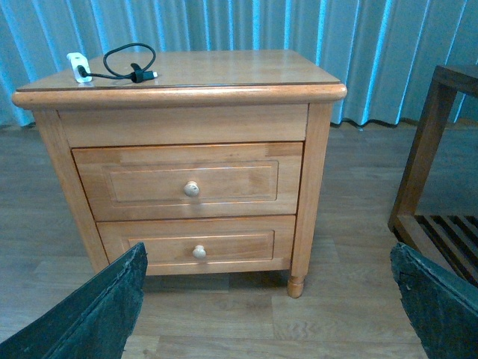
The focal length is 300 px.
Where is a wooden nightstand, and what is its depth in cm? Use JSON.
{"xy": [196, 162], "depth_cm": 49.0}
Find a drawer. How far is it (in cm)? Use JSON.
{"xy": [135, 183], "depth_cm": 50.5}
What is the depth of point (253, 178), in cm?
51.0
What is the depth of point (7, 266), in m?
0.797
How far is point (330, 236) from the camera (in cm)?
88.4
